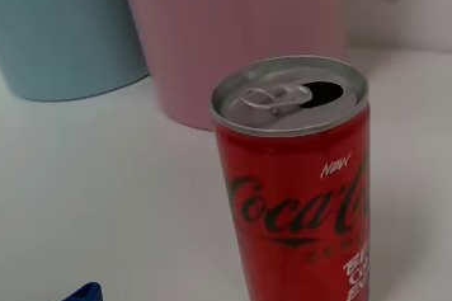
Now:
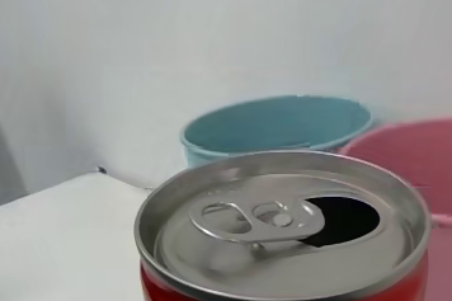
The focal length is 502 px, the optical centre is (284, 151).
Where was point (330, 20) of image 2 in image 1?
out of view
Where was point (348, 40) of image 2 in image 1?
out of view
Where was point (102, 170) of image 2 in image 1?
out of view
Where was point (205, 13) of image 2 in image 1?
out of view
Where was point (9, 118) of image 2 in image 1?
out of view
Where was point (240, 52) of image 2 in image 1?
out of view
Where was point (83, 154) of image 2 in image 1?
out of view
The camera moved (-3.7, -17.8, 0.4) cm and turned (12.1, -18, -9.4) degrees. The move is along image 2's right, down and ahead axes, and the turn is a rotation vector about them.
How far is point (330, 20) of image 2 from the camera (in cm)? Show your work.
In image 1: out of view, so can't triangulate
Depth ≈ 46.9 cm
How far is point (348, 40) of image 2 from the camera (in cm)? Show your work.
In image 1: out of view, so can't triangulate
Depth ≈ 46.1 cm
